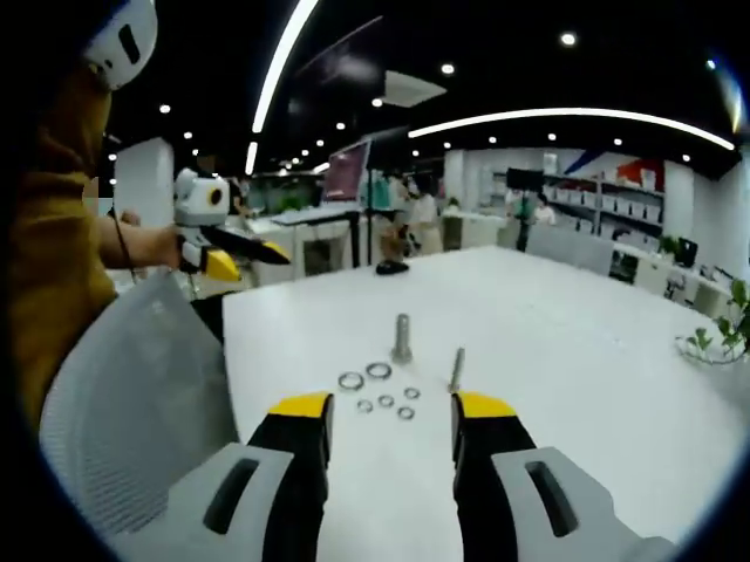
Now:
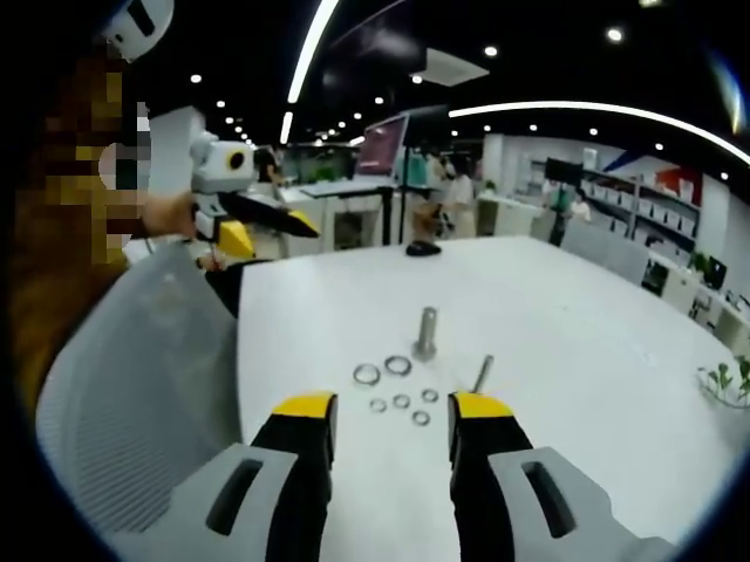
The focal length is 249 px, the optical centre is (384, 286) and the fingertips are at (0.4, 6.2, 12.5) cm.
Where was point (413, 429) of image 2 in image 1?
[400, 424]
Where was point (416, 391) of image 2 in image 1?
[398, 391]
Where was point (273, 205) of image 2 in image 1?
[247, 237]
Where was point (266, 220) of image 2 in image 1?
[244, 250]
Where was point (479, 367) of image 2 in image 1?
[453, 362]
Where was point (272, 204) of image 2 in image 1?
[246, 236]
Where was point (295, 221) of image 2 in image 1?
[270, 251]
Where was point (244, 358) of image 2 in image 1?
[234, 377]
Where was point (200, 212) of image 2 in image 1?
[188, 243]
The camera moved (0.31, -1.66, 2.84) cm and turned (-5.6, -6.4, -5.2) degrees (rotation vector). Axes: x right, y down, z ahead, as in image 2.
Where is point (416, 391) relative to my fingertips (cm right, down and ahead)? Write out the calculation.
Same point in image 1: (398, 391)
Lens distortion: small
Corrected for the turn = (398, 391) rotated by (5.6, 6.4, 5.2) degrees = (417, 366)
Disparity in y = 366 - 391 = -25 px
Pixels from centre = 366 - 286 = 80 px
Depth = (focal length * move down - pixels from centre * move ahead) / disparity = (249 * (-1.66) - 80 * 2.84) / (-25) = (-413.34 - 227.2) / (-25) = -640.54 / (-25) = 25.6 cm
Right of the camera ~ 3.6 cm
Down from the camera ~ 11.6 cm
From the fingertips = (right, down, depth) - fingertips = (3.6, 11.6, 25.6) - (0.4, 6.2, 12.5) = (3.2, 5.4, 13.1) cm
Would the fingertips close on that exact spot? no
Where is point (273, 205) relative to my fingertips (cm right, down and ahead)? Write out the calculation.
Same point in image 1: (247, 237)
Lens distortion: too large to triangulate
Depth by eye ~ 27.9 cm
Right of the camera ~ -13.8 cm
Down from the camera ~ -10.1 cm
From the fingertips = (right, down, depth) - fingertips = (-13.8, -10.1, 27.9) - (0.4, 6.2, 12.5) = (-14.2, -16.3, 15.4) cm
Would the fingertips close on that exact spot? no
